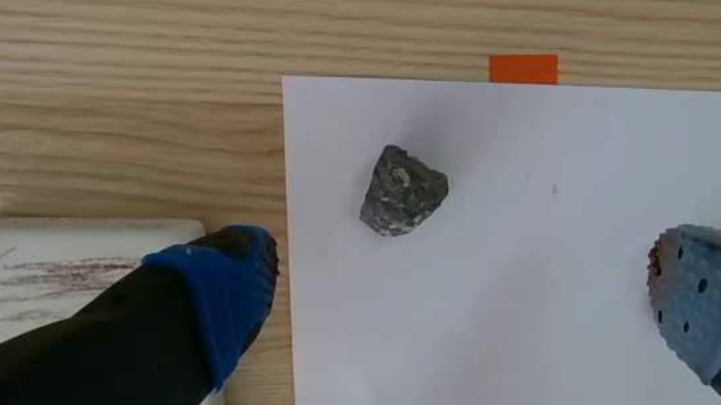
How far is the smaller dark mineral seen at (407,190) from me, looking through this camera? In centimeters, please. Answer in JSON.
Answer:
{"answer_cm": 13.7}
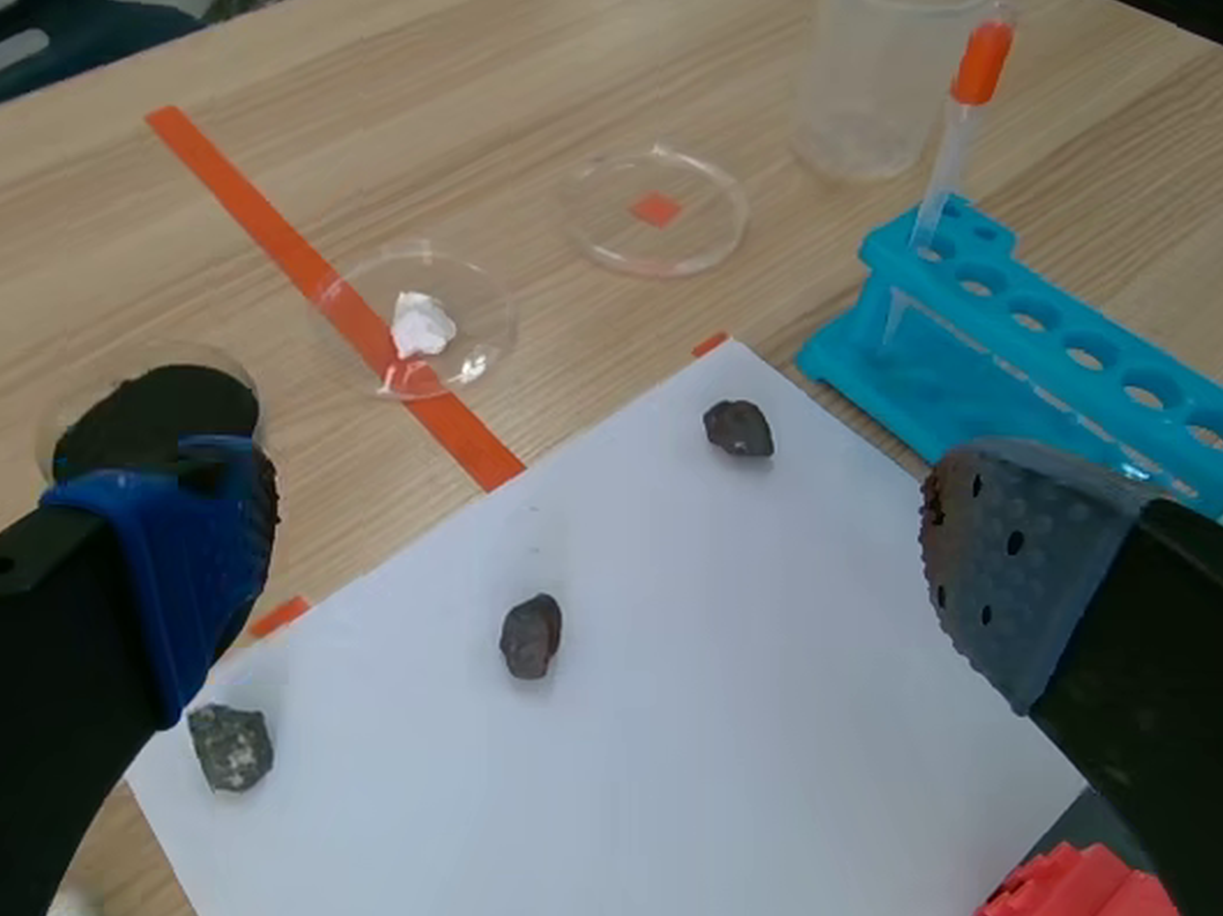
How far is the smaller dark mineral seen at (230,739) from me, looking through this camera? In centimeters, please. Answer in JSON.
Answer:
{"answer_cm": 28.0}
